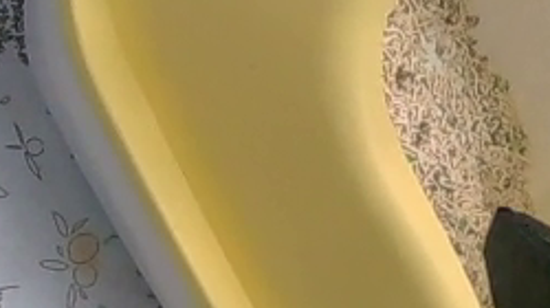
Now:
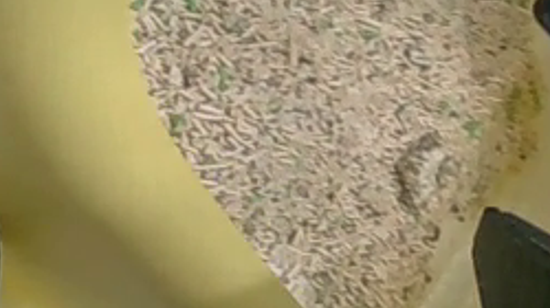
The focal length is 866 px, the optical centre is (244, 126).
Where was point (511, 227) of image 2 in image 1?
on the gripper
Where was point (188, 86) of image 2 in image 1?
hidden
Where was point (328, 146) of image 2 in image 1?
hidden
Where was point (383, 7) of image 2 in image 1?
[420, 139]
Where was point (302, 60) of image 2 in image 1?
hidden
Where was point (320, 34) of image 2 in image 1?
hidden
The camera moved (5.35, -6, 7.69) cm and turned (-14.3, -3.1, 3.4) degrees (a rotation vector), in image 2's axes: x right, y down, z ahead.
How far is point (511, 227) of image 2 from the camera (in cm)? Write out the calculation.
Same point in image 1: it moves with the camera, so can't triangulate
Depth by eye ≈ 13.1 cm
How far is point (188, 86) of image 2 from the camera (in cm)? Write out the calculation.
Same point in image 1: hidden, so can't triangulate
Depth by eye ≈ 26.6 cm
